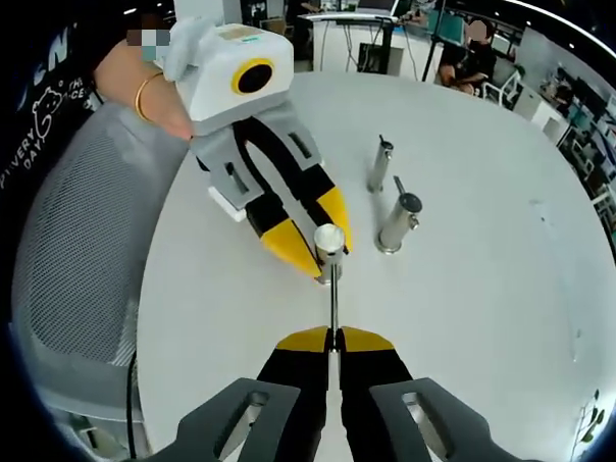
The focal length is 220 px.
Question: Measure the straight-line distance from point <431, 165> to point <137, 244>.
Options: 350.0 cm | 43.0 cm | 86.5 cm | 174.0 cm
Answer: 43.0 cm

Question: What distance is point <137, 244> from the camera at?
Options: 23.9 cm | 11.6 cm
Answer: 23.9 cm

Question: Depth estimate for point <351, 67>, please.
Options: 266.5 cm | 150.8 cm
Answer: 150.8 cm

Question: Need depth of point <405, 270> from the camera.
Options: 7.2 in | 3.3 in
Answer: 7.2 in

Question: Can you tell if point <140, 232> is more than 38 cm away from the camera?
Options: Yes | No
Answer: No

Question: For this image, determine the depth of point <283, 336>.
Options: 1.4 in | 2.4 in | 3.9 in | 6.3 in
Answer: 6.3 in

